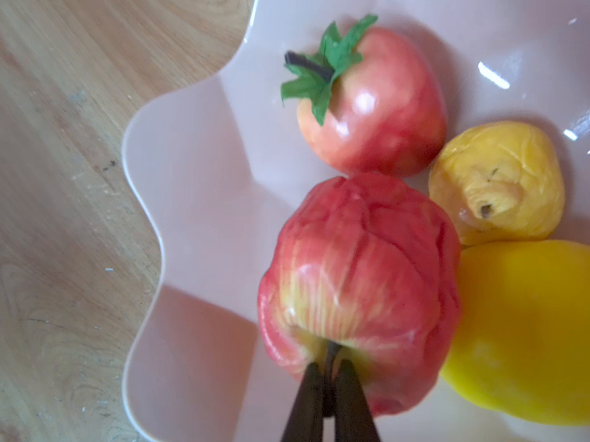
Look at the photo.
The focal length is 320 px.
How far must the end effector move forward until its tips are level with the lemon at (x=560, y=334)?
(1) 0.032 metres
(2) 0.016 metres
Answer:
(2) 0.016 metres
how far is the pale pink fruit bowl at (x=188, y=176) off the gripper centerline, left or right?
(1) left: 0.065 metres
(2) right: 0.065 metres
Answer:
(1) left: 0.065 metres
How far to the side of the end effector does the wrinkled red apple at (x=357, y=288) lie?
Answer:
Right: 0.006 metres
